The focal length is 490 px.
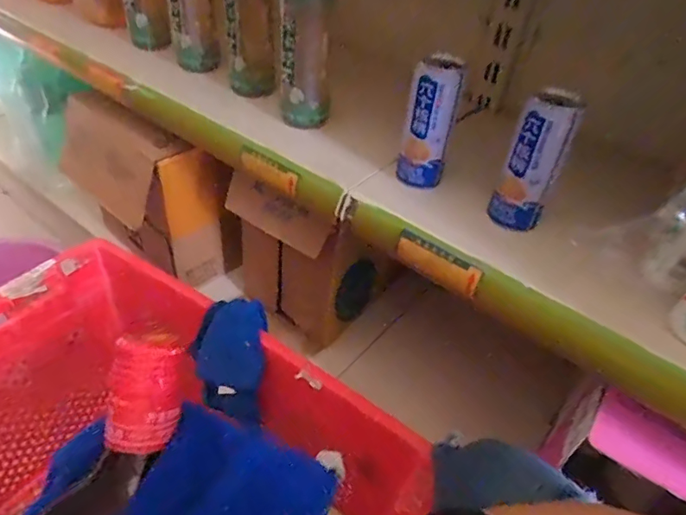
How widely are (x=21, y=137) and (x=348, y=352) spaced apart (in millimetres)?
863

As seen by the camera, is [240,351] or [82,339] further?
[82,339]

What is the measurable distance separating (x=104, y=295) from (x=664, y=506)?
788 millimetres

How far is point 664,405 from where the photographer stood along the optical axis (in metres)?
0.416

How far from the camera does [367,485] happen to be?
579mm

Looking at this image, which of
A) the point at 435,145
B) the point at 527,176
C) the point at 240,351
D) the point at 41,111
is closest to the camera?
the point at 527,176

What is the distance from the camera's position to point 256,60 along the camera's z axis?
650 millimetres

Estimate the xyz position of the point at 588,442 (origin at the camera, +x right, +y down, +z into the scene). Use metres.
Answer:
(0.239, 0.180, 0.476)

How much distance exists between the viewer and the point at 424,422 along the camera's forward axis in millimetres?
914

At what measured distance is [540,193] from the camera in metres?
0.478

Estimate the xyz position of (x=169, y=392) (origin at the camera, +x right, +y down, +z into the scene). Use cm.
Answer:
(-6.9, 5.4, 19.4)

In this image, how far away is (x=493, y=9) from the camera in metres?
0.663

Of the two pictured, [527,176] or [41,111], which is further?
[41,111]

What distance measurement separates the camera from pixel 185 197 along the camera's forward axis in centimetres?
80.1

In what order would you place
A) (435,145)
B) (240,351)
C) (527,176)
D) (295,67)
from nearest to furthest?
(527,176)
(435,145)
(295,67)
(240,351)

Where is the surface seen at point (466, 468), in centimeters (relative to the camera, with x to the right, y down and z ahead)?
(10.9, 18.7, 43.3)

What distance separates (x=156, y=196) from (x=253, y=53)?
270mm

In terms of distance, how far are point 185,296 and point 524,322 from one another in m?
0.463

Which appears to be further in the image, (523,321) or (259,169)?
(259,169)

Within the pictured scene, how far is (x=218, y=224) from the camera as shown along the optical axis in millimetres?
903

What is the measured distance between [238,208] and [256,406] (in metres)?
0.292

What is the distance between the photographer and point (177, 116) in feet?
2.179

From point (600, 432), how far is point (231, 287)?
2.254 ft
